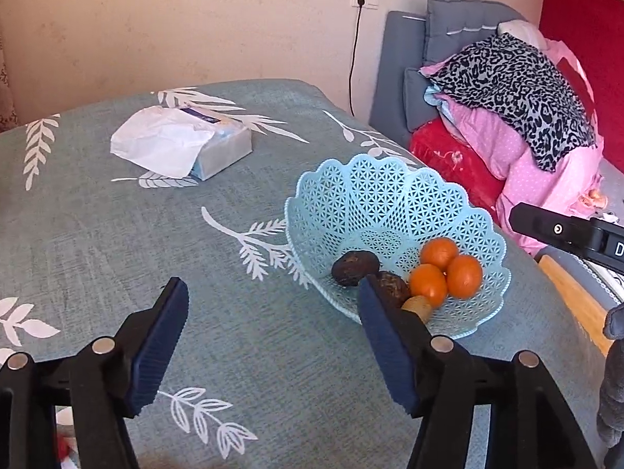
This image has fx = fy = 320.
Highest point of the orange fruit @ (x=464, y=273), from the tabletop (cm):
5.1
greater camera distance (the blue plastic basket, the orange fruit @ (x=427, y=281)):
blue plastic basket
